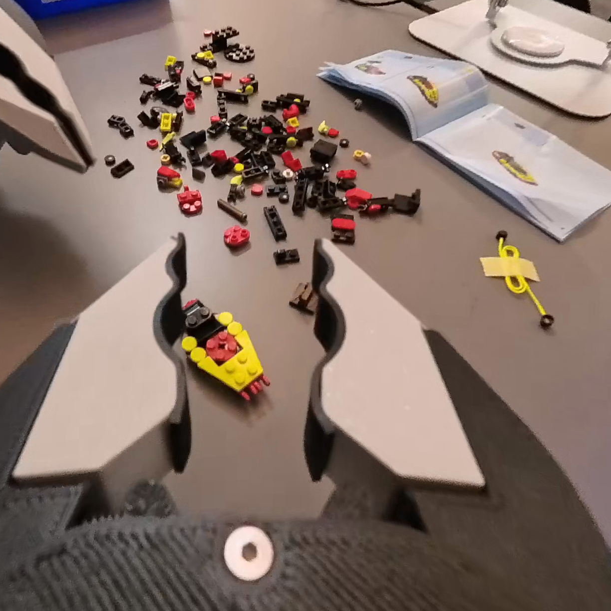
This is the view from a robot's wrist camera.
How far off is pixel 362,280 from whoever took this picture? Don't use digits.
Eleven centimetres
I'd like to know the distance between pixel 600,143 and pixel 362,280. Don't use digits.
Thirty-eight centimetres
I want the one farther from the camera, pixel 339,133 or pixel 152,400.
Pixel 339,133
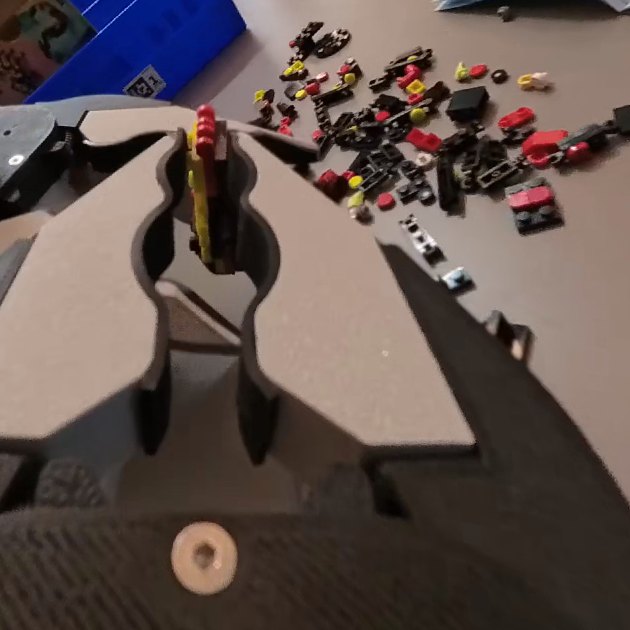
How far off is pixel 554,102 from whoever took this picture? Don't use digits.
Twenty-seven centimetres
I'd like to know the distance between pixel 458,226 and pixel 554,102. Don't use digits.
Eight centimetres
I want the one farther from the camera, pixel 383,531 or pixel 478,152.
Pixel 478,152
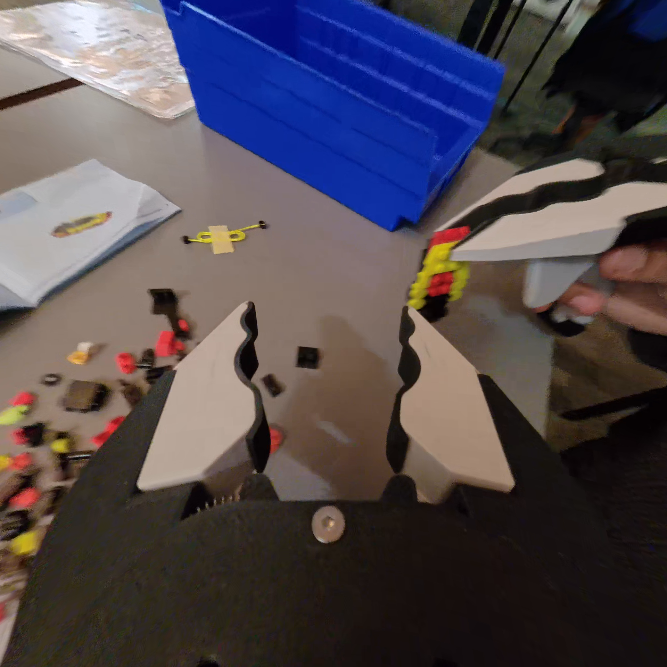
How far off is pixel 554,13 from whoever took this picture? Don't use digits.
Three hundred thirty-two centimetres
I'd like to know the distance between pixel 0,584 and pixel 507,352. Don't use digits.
Thirty-four centimetres
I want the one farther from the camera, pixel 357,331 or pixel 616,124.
Pixel 616,124
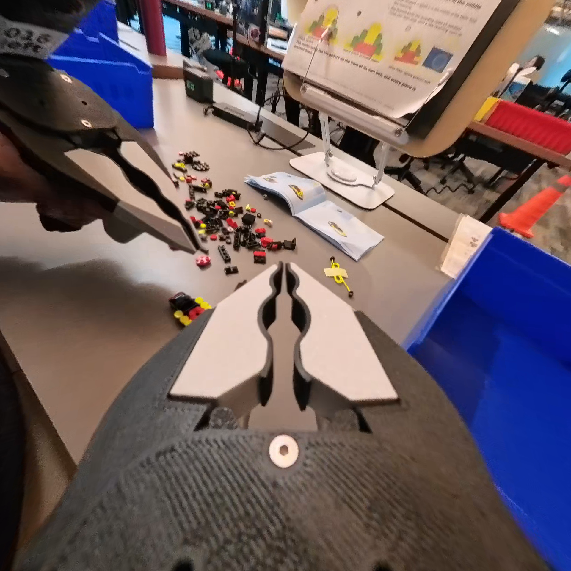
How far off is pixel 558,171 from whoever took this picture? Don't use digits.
Four hundred ten centimetres
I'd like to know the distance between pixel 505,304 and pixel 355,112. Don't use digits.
Thirty-seven centimetres
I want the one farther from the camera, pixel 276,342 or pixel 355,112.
Pixel 355,112
